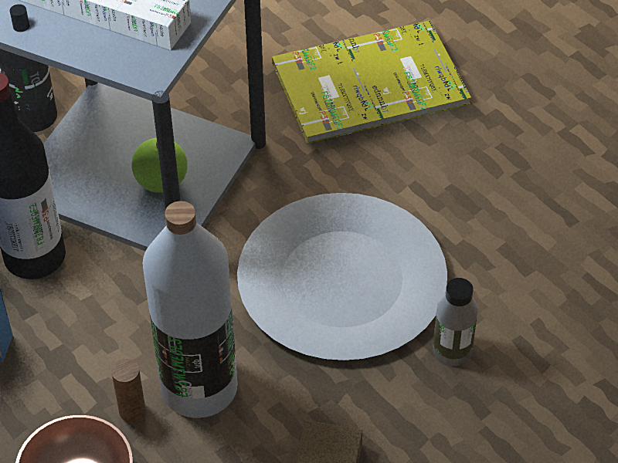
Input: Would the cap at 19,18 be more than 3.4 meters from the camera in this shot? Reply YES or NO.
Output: NO
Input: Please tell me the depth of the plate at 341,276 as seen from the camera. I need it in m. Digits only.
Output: 1.86
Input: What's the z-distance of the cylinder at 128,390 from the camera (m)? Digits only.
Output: 1.69
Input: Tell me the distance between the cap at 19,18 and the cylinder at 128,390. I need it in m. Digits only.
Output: 0.43
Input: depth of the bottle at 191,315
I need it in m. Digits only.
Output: 1.59
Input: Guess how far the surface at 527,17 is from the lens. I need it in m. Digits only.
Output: 2.15
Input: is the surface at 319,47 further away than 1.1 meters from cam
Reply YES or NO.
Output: YES
